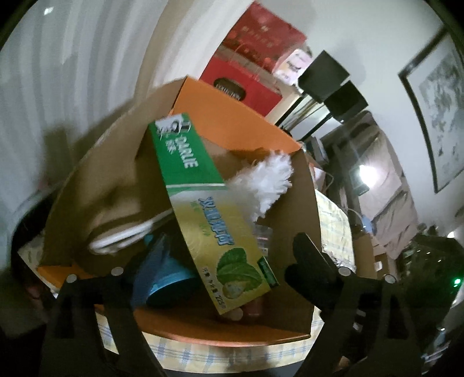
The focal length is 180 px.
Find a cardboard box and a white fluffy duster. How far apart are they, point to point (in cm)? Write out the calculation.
Cardboard box: at (116, 187), depth ~ 18.7 cm
White fluffy duster: at (257, 186), depth ~ 22.3 cm
Gap across the image ~ 17.2 cm
Depth gap = 22.3 - 18.7 = 3.6 cm
Straight-line distance = sqrt(gap across the image**2 + depth gap**2) = sqrt(17.2**2 + 3.6**2) = 17.6 cm
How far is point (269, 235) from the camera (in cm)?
23.0
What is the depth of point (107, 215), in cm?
16.8
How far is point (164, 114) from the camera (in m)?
0.250
